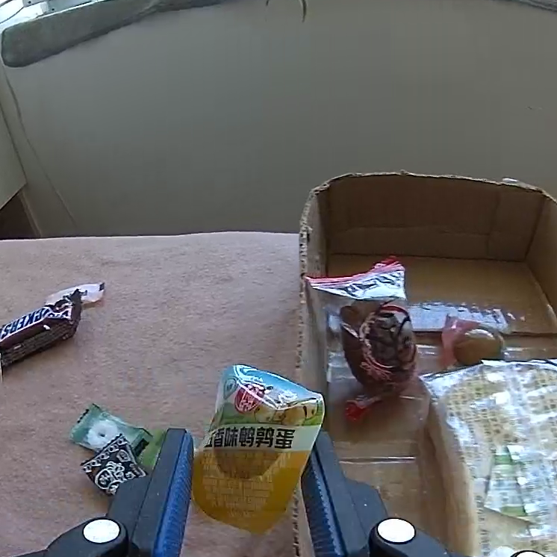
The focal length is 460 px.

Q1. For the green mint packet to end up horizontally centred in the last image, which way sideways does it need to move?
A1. right

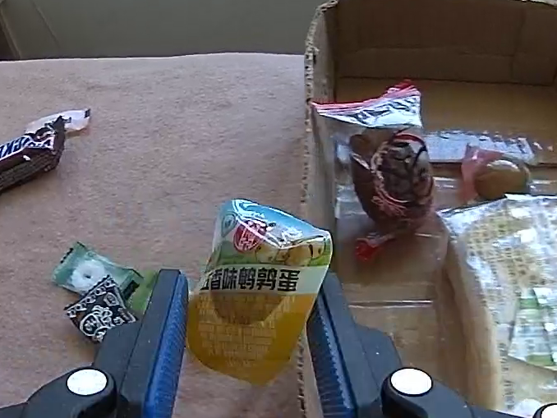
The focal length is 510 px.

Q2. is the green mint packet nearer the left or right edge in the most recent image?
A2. left

